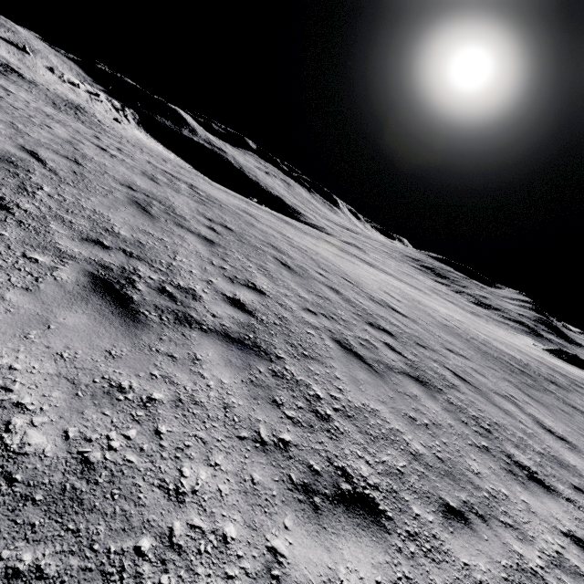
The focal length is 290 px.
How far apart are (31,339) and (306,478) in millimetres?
2686

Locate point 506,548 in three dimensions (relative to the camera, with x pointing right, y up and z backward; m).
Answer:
(2.28, -2.73, -3.10)

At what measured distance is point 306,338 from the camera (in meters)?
5.18

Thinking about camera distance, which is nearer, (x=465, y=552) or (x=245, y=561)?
(x=245, y=561)

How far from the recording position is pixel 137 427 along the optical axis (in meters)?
2.29

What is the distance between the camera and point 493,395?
25.4ft

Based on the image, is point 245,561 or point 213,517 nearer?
point 245,561

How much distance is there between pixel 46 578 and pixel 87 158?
953 cm

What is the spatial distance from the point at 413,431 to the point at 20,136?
10269mm

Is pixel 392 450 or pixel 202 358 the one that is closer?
pixel 202 358

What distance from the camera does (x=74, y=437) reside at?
6.61ft

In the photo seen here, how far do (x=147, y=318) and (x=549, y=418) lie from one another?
11.1m

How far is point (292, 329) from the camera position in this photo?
17.2 ft

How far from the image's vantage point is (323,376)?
4.36 metres

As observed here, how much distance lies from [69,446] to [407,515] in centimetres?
301

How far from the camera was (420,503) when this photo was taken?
3090mm

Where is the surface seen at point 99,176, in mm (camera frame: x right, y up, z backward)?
(-4797, 2883, -7293)

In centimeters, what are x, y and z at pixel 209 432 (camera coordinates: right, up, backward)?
(-73, -124, -257)

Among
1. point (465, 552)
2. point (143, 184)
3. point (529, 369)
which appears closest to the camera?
point (465, 552)

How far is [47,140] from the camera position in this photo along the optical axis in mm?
7695

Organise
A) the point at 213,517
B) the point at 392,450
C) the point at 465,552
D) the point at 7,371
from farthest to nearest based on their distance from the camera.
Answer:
1. the point at 392,450
2. the point at 465,552
3. the point at 7,371
4. the point at 213,517

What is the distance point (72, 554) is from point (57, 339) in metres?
1.72

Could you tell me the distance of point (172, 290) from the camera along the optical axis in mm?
4363
